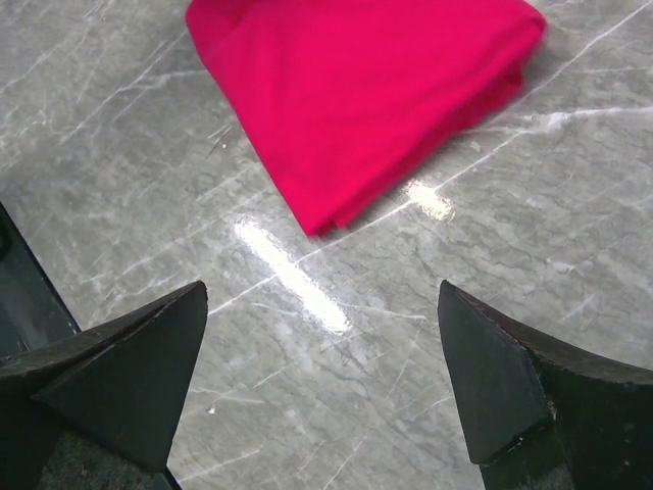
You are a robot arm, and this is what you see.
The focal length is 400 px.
the surface at (3, 215) range from camera: 50.5 centimetres
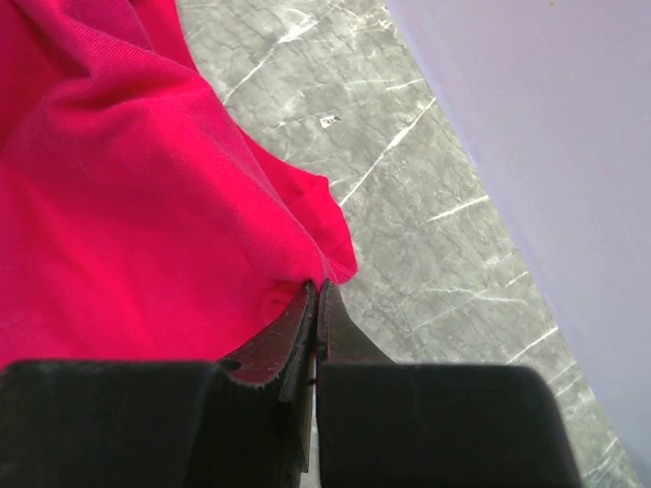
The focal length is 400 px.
the surface at (292, 158) range from camera: 25.8 centimetres
